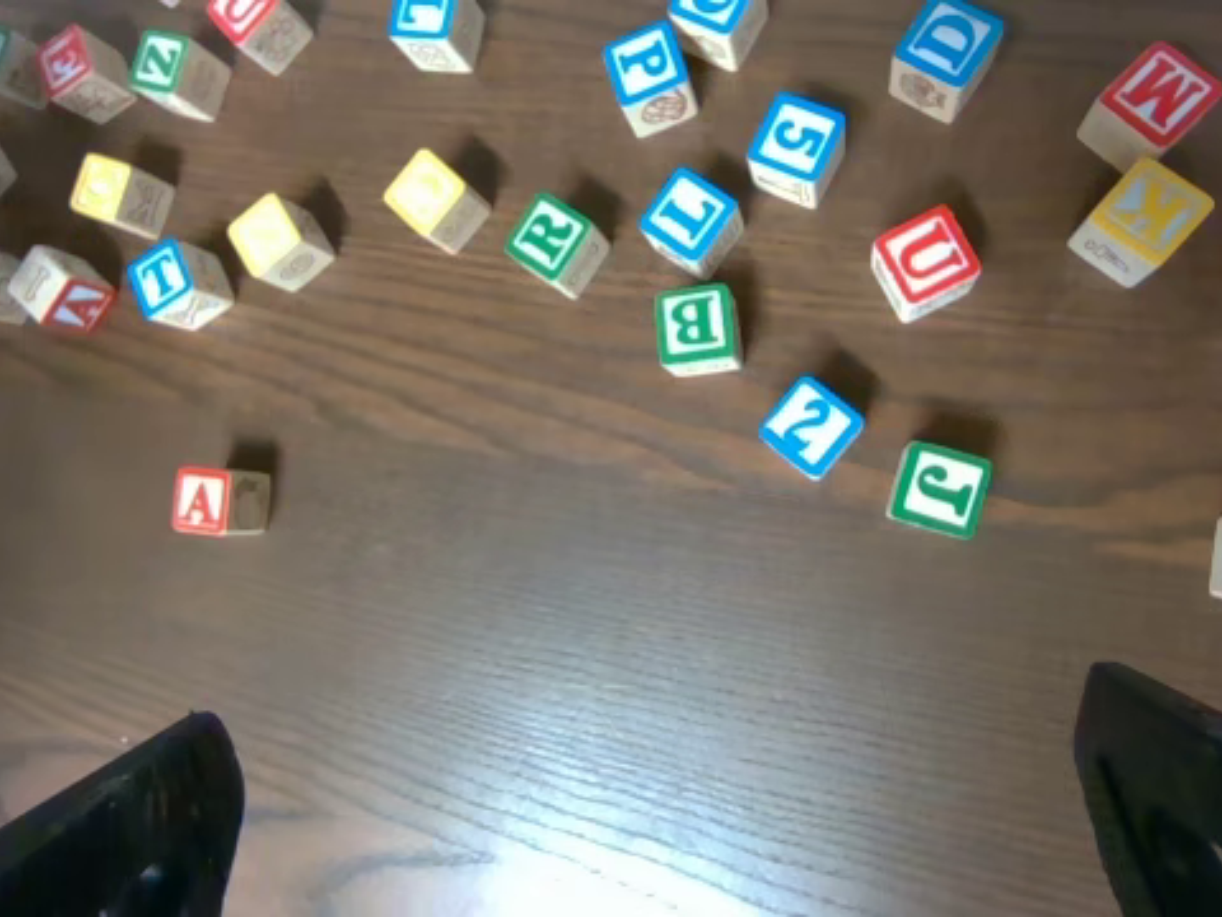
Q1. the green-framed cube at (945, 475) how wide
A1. The green-framed cube at (945, 475): about 31 millimeters.

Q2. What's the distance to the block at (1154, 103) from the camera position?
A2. It's roughly 293 millimeters from the lens.

